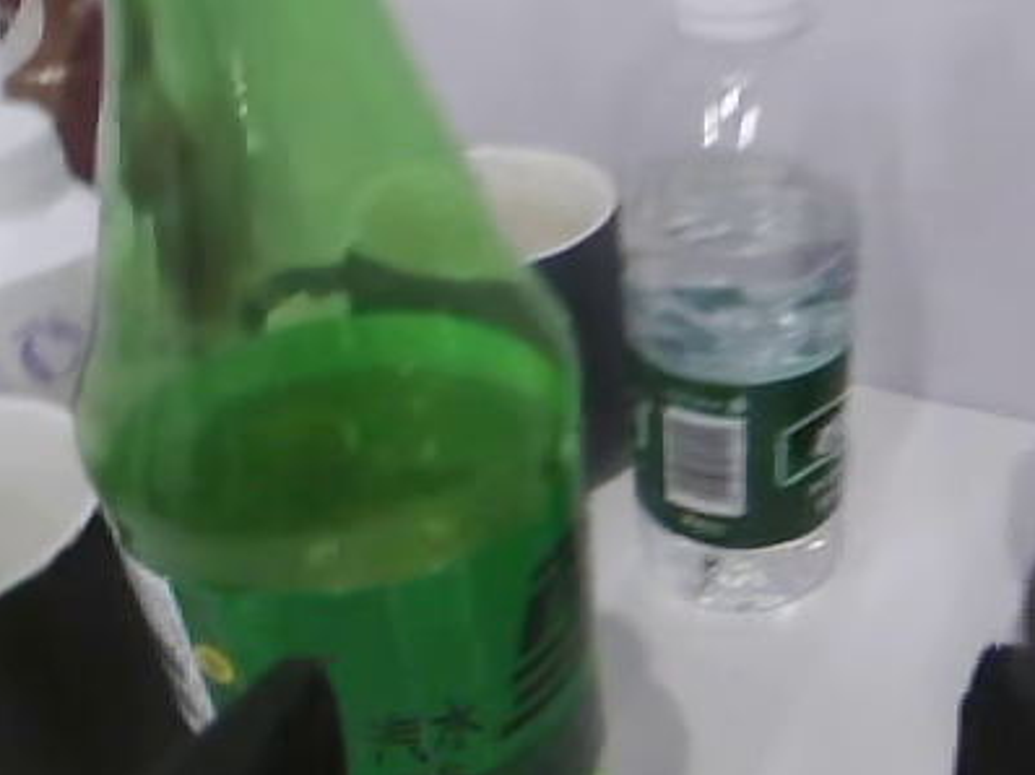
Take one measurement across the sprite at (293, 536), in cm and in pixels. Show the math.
Actual size ≈ 5.2 cm
Edge pixels: (127, 552), (581, 511)
Size in the image = √((581 − 127)² + (552 − 511)²) = 456 px
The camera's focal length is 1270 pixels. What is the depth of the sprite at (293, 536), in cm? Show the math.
Depth = focal length × actual size / size in the image = 1270 × 5.2 / 456 = 14.5 cm
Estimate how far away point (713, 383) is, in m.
0.297
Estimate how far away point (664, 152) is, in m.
0.288
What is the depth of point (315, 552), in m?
0.139
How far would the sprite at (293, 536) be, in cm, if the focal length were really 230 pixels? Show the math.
Depth = focal length × actual size / size in the image = 230 × 5.2 / 456 = 2.6 cm
